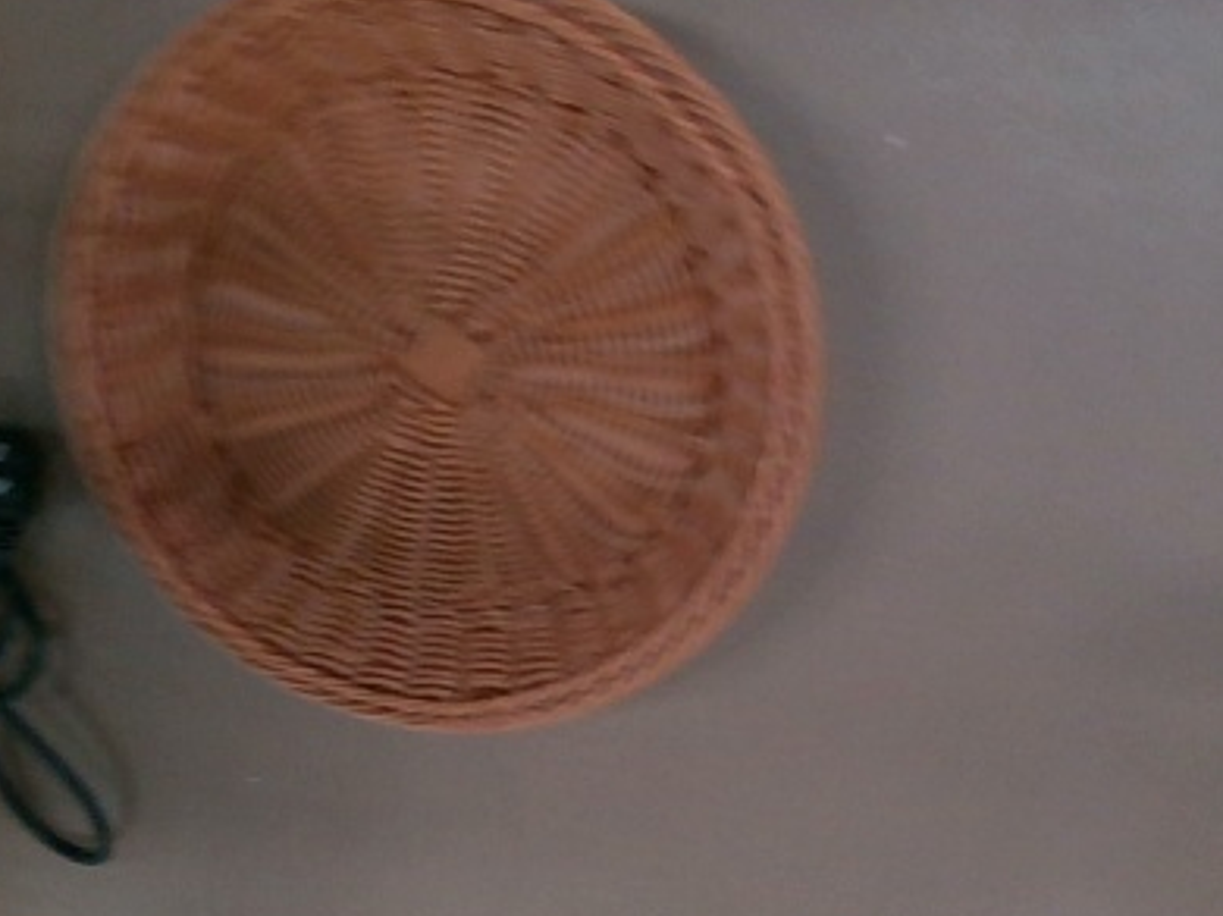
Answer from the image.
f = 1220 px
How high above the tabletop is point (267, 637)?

Point (267, 637) is 4.9 cm above the tabletop.

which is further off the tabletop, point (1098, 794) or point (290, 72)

The one that's higher is point (290, 72).

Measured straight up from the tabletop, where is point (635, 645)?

Point (635, 645) is 5.3 cm above the tabletop.

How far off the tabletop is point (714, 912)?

Point (714, 912) is 0.0 cm above the tabletop.

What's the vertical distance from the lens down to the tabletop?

The camera is 49.4 cm above the tabletop.

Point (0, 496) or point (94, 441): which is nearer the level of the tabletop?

The one that's lower is point (0, 496).

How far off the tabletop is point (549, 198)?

Point (549, 198) is 1.7 cm above the tabletop.

